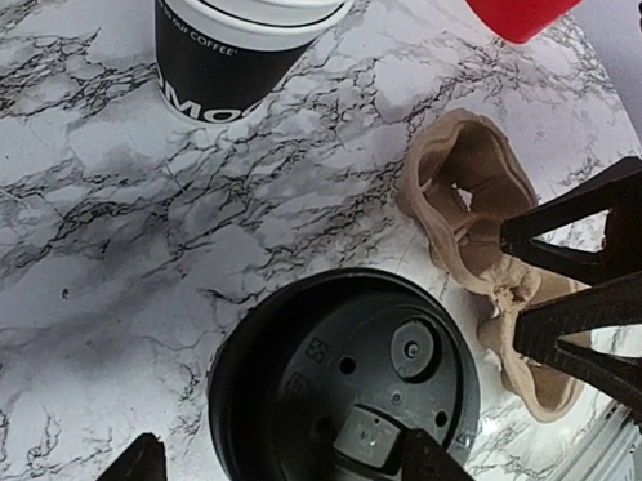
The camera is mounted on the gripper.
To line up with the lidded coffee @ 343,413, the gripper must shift right.
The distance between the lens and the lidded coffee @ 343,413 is 11cm.
